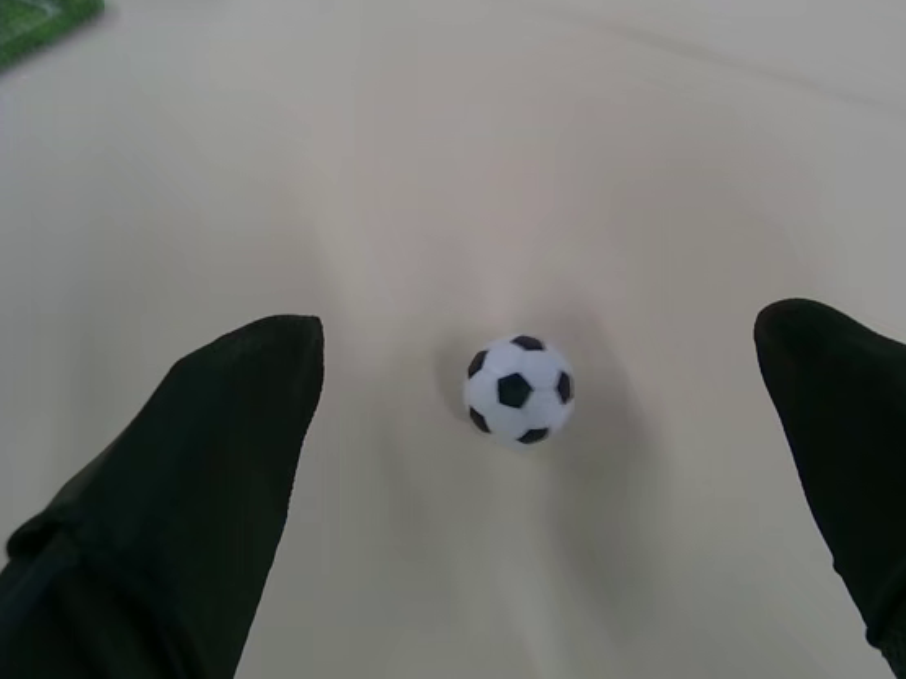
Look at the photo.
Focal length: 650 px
Measured across, the ball @ column 519, row 377 comes to 2.3 centimetres.
The camera is separated from the ball @ column 519, row 377 by 13.3 centimetres.
